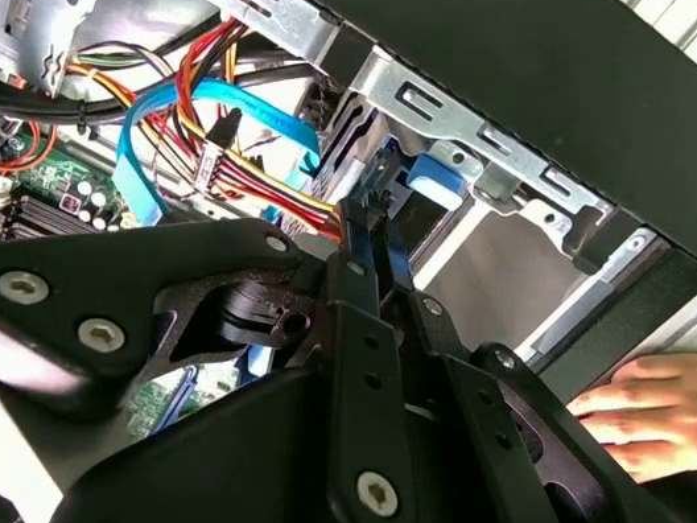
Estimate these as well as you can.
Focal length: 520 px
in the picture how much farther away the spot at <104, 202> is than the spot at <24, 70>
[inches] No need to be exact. 3
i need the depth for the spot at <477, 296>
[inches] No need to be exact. 10
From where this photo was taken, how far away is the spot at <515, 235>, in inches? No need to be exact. 10
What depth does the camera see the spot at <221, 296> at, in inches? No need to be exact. 4
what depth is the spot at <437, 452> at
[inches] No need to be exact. 3
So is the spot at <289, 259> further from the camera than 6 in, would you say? No
